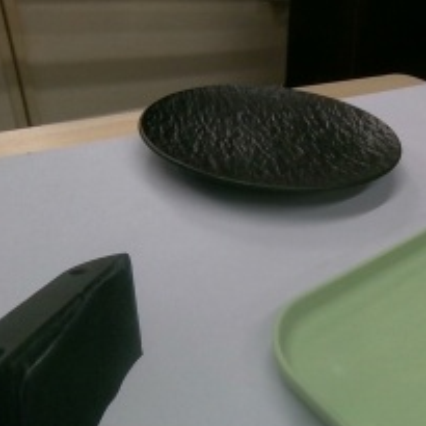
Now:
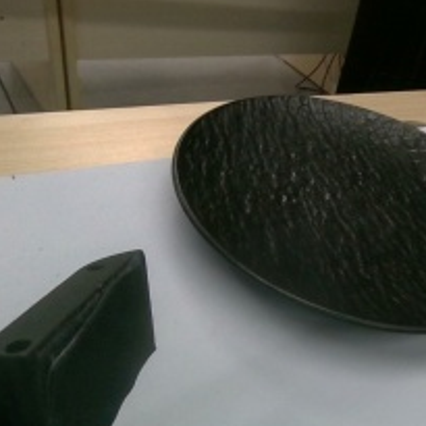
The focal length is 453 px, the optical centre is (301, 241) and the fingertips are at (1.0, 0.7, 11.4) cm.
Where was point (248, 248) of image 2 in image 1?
[197, 165]
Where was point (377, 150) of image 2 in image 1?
[290, 112]
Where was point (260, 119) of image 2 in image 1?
[199, 102]
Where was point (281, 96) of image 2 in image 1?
[213, 86]
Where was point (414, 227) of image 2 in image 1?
[319, 151]
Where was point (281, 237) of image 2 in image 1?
[221, 162]
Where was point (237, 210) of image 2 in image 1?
[188, 150]
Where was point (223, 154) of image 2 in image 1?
[174, 123]
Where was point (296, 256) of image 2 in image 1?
[231, 170]
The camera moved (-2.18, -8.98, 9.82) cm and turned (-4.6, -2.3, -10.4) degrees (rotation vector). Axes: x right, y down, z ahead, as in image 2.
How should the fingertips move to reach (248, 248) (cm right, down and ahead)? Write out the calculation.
Same point in image 1: (197, 165)
Lens distortion: small
With the camera's turn undone = (197, 165) rotated by (4.6, 2.3, 10.4) degrees = (233, 112)
Parallax in y = 112 - 248 = -136 px
Pixels from centre = 112 - 241 = -129 px
Depth = (focal length * move down - pixels from centre * move ahead) / parallax = (453 * (-8.98) - (-129) * 9.82) / (-136) = (-4067.94 - (-1266.78)) / (-136) = -2801.16 / (-136) = 20.6 cm
Right of the camera = (x - centre x) * depth / focal length = (248 - 301) * 20.6 / 453 = -2.4 cm
Down from the camera = (y - centre y) * depth / focal length = (248 - 241) * 20.6 / 453 = 0.3 cm
Offset = (right, down, depth) - fingertips = (-2.4, 0.3, 20.6) - (1.0, 0.7, 11.4) = (-3.4, -0.4, 9.2) cm
Between the fingers? no
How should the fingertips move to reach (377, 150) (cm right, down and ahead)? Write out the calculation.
Same point in image 1: (290, 112)
Lens distortion: small
With the camera's turn undone = (290, 112) rotated by (4.6, 2.3, 10.4) degrees = (336, 74)
Parallax in y = 74 - 150 = -76 px
Pixels from centre = 74 - 241 = -167 px
Depth = (focal length * move down - pixels from centre * move ahead) / parallax = (453 * (-8.98) - (-167) * 9.82) / (-76) = (-4067.94 - (-1639.94)) / (-76) = -2428 / (-76) = 31.9 cm
Right of the camera = (x - centre x) * depth / focal length = (377 - 301) * 31.9 / 453 = 5.4 cm
Down from the camera = (y - centre y) * depth / focal length = (150 - 241) * 31.9 / 453 = -6.4 cm
Offset = (right, down, depth) - fingertips = (5.4, -6.4, 31.9) - (1.0, 0.7, 11.4) = (4.4, -7.1, 20.5) cm
Between the fingers? no
